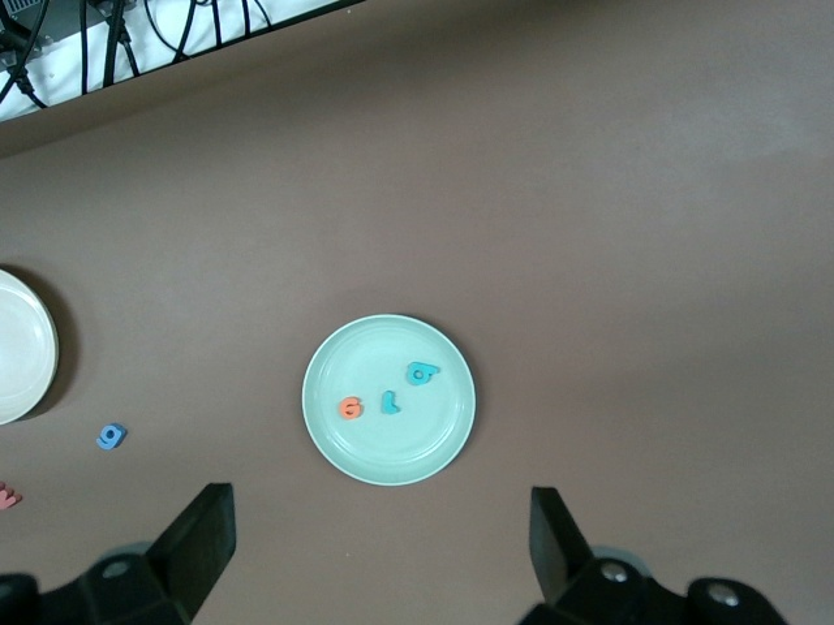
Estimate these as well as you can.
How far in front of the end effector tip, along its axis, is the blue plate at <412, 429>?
About 42.0 cm.
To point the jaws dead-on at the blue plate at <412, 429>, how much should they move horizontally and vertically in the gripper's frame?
0.6 cm to the right, then 12.5 cm down.
